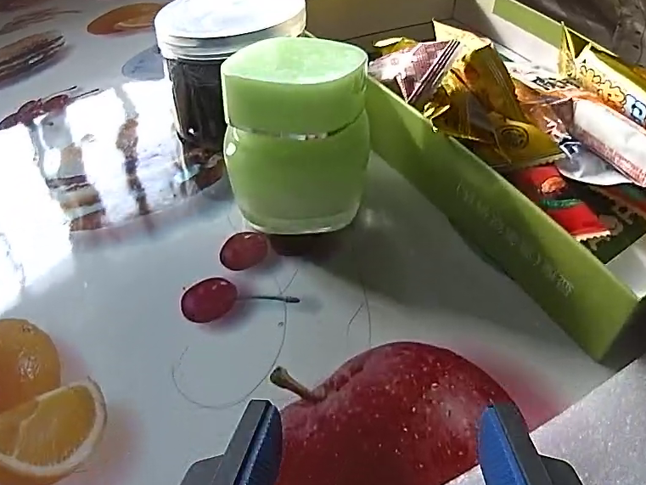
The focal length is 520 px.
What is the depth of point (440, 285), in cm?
18.9
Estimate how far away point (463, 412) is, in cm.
15.8
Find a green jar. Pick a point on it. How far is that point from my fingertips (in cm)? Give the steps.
Where the fingertips would meet: at (374, 419), depth ≈ 13.1 cm
Green jar: at (296, 139), depth ≈ 16.3 cm
Forward = object depth − fingertip depth = 16.3 − 13.1 = 3.2 cm
Right of the fingertips ≈ -2.5 cm
Down from the fingertips ≈ -8.1 cm
Distance = √(forward² + right² + down²) = √(3.2² + (-2.5)² + (-8.1)²) = 9.1 cm
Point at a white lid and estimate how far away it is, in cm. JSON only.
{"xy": [207, 24], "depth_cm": 19.5}
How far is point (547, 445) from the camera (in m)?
0.143
